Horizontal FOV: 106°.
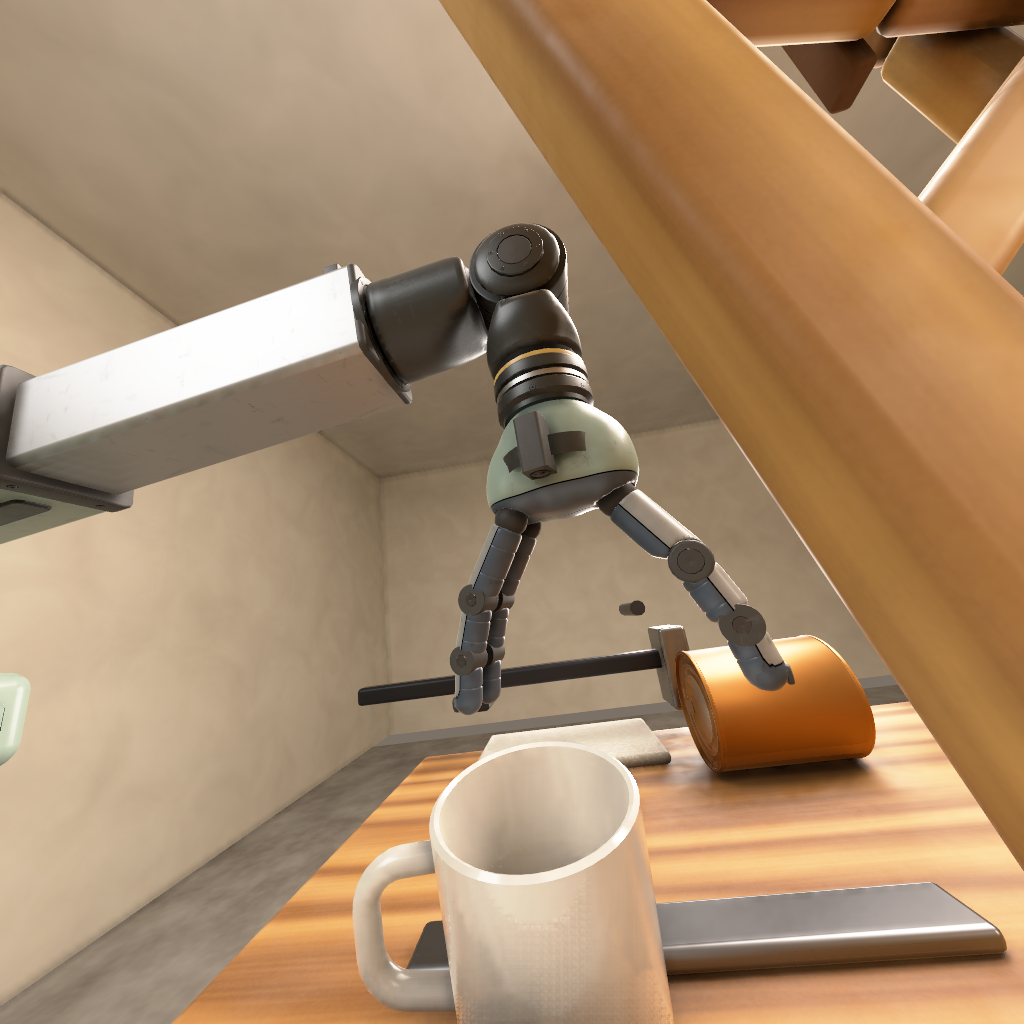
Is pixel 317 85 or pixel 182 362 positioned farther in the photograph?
pixel 317 85

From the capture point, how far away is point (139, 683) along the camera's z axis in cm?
190.4

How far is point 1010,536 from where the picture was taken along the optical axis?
0.246ft

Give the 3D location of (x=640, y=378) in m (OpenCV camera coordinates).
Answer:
(1.244, -1.292, 3.731)

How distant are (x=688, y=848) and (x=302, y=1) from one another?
7.728 feet

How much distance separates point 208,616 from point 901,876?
2.987m

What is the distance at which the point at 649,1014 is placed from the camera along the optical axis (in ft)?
0.432

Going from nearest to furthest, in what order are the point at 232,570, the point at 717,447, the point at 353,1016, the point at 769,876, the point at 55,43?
the point at 353,1016, the point at 769,876, the point at 55,43, the point at 232,570, the point at 717,447

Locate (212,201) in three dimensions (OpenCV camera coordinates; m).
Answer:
(-1.415, -1.467, 1.822)

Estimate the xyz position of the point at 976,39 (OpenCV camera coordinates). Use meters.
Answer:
(0.236, -0.240, 0.195)

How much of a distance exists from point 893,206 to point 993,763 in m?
0.135

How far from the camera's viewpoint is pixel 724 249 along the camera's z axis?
10.2cm

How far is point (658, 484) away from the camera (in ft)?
15.405

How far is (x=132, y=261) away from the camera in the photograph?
2.035 meters

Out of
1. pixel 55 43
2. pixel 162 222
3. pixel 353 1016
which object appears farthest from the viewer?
pixel 162 222

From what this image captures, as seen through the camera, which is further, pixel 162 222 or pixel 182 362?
pixel 162 222

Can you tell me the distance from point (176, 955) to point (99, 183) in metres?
3.163

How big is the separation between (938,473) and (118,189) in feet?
9.400

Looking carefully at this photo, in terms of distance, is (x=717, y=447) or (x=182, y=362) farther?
(x=717, y=447)

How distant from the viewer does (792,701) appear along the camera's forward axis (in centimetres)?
34.2

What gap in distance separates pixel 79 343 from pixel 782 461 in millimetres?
2936

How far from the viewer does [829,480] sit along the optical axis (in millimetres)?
97

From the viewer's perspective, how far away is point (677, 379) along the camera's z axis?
383.6cm
